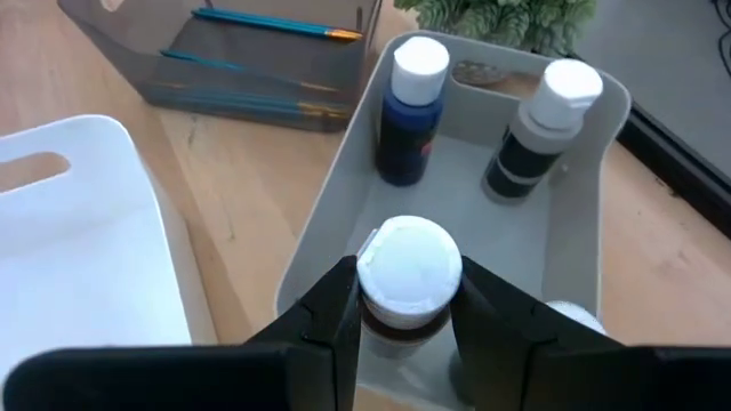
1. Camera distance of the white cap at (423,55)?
~177 mm
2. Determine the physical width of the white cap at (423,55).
~25 mm
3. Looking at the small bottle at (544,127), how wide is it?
~32 mm
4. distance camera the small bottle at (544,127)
~185 mm
